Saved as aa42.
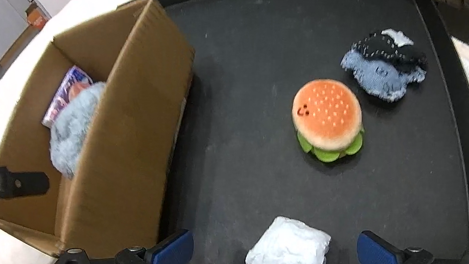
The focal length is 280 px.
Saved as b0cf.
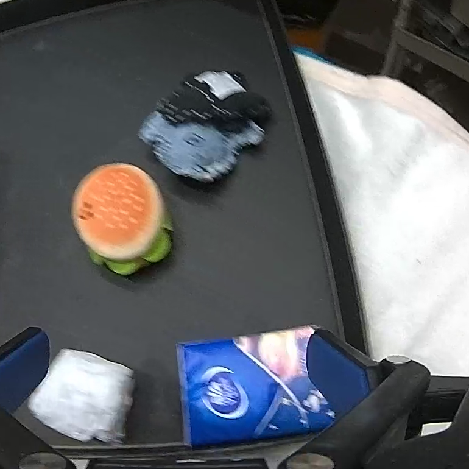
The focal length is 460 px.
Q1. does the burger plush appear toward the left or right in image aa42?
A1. right

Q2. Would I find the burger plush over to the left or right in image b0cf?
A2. left

